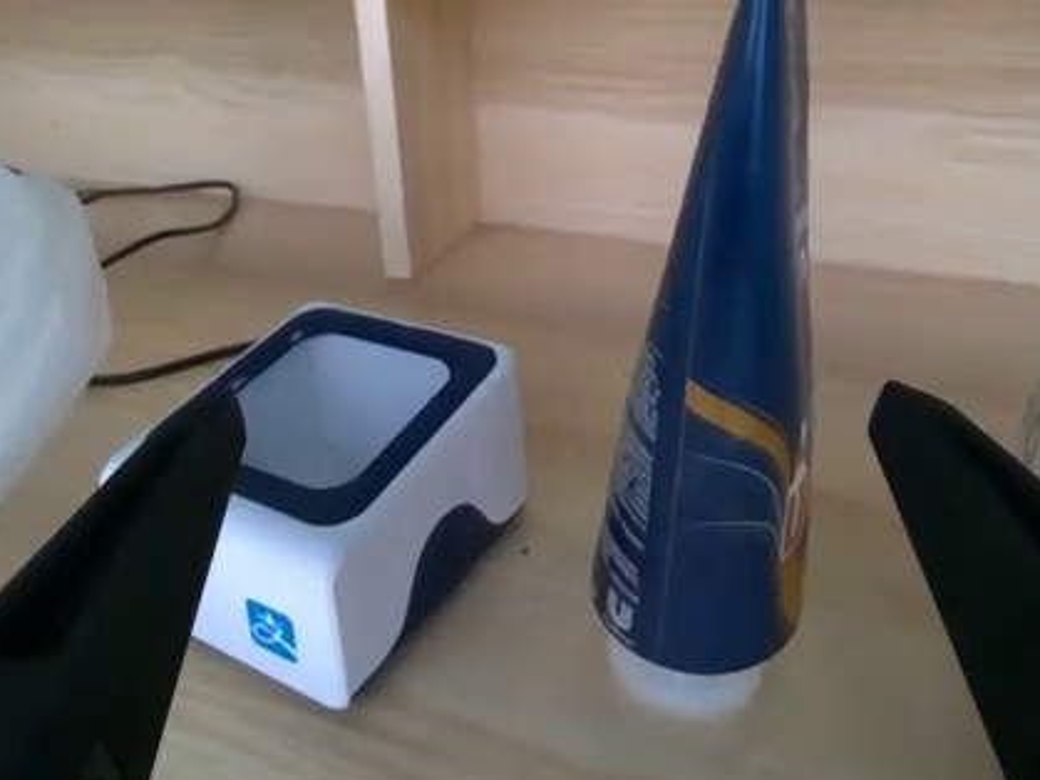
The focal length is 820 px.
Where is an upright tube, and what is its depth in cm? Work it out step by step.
Pixel: (721, 373)
Endpoints: (640, 350), (811, 365)
Span in pixels = √((811 - 640)² + (365 - 350)²) = 172 px
True span ≈ 3.2 cm
Distance from the camera = focal length · true span / span in pixels = 820 · 3.2 / 172 = 15.3 cm
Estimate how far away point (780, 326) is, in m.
0.144
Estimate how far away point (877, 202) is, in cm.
42.2
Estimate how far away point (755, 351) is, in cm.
14.5
